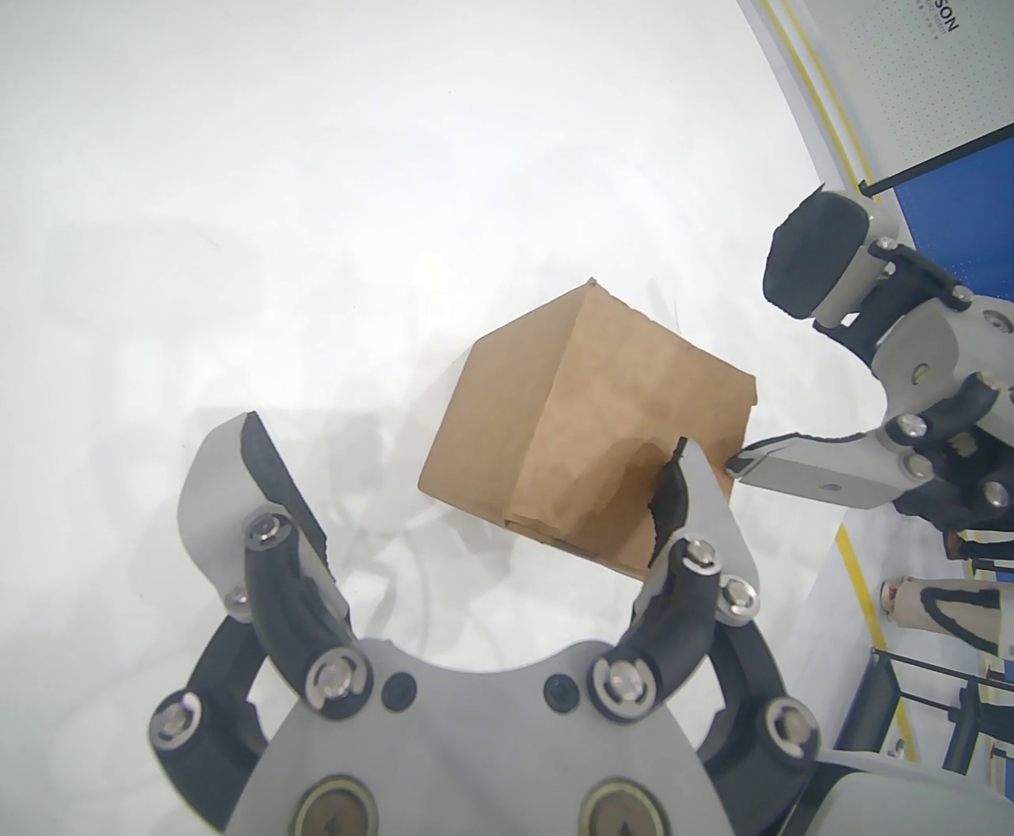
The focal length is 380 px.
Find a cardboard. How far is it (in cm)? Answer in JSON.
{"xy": [572, 404], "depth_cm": 11.0}
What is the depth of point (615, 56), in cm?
25.3
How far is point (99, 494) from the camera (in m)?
0.121
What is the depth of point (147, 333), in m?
0.130
